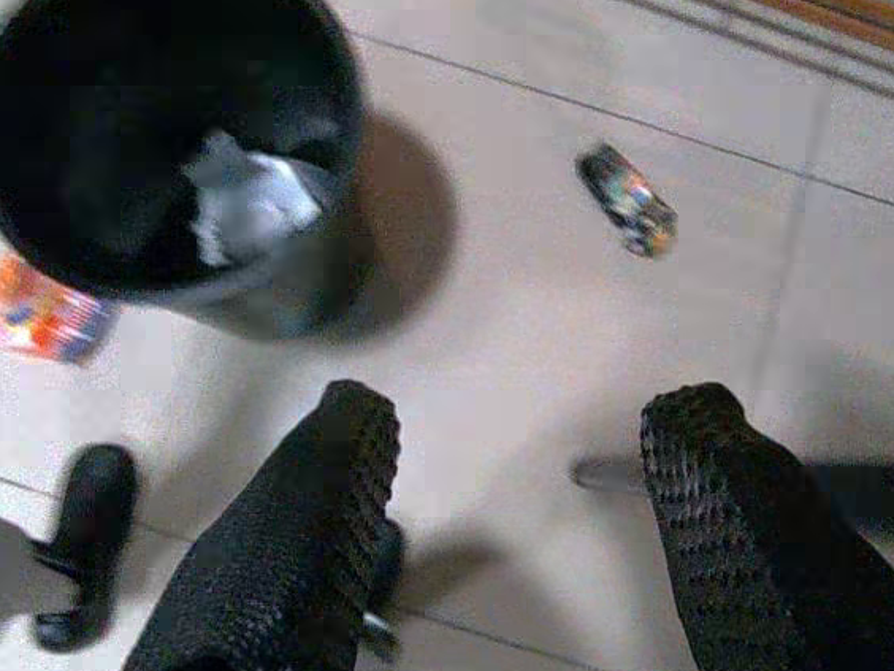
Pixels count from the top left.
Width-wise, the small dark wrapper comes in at 0.055 meters.
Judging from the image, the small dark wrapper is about 0.129 meters long.
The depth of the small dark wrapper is 0.651 meters.
